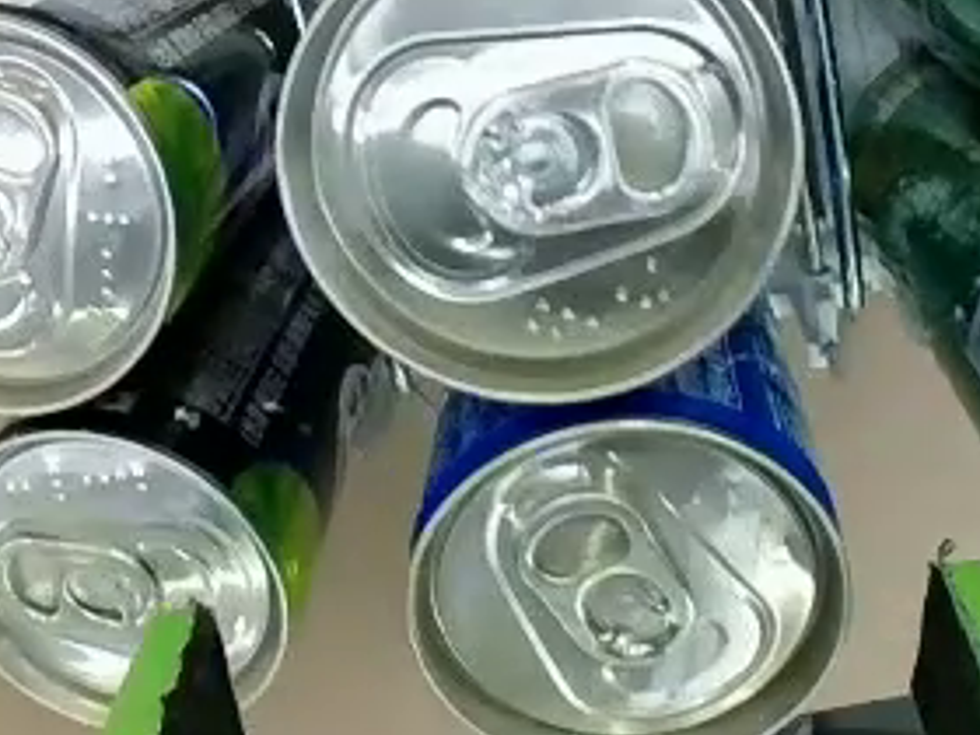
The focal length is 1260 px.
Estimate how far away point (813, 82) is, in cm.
24.8
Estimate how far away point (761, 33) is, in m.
0.12
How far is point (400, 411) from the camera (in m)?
0.29
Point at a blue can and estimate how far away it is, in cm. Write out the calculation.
Pixel: (631, 603)
Edge pixels: (410, 628), (831, 510)
Span in the image = √((831 − 410)² + (628 − 510)²) = 437 px
Physical span ≈ 5.1 cm
Depth = focal length × physical span / span in the image = 1260 × 5.1 / 437 = 14.7 cm
